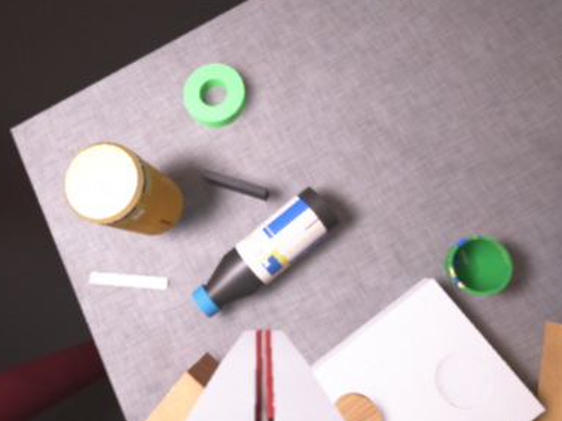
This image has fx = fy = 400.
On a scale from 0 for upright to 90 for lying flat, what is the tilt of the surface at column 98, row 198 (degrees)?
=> 90 degrees
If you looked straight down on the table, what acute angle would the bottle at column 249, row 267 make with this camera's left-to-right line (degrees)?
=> 40 degrees
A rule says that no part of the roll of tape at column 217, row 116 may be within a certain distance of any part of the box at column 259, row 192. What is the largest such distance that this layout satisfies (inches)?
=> 2.2 inches
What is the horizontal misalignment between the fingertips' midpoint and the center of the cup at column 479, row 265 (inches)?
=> 6.8 inches
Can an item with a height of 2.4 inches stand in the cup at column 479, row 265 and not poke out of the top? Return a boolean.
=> false
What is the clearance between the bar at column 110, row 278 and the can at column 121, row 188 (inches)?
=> 1.7 inches
